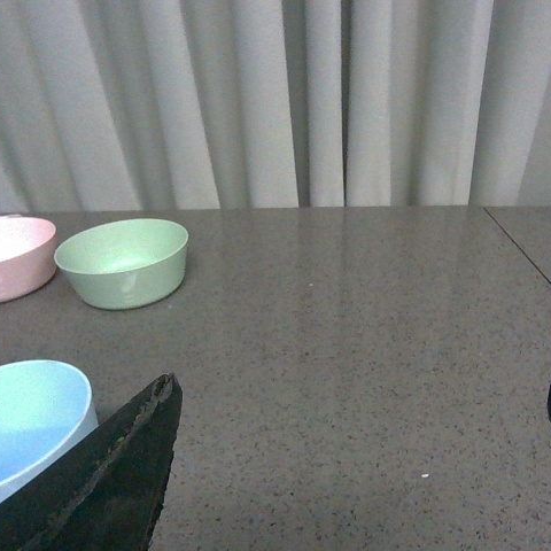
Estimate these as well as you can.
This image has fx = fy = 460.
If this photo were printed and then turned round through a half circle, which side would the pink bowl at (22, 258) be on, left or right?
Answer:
right
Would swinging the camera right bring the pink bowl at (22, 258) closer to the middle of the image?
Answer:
no
